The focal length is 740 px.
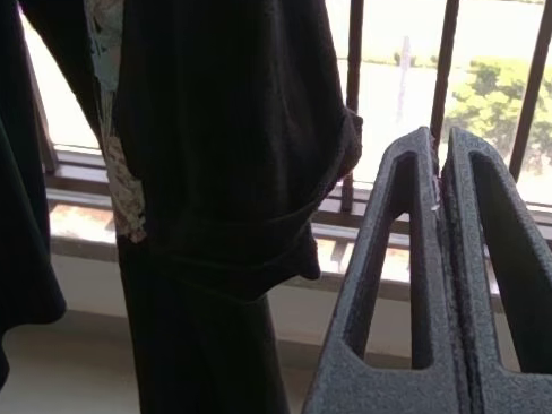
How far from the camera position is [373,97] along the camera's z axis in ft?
3.638

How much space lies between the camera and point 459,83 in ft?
3.459

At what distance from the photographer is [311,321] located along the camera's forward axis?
1290 mm

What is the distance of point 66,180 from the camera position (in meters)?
1.324

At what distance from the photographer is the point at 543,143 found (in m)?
1.096

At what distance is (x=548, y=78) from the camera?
101.4cm

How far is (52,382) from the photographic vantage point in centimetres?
141.5
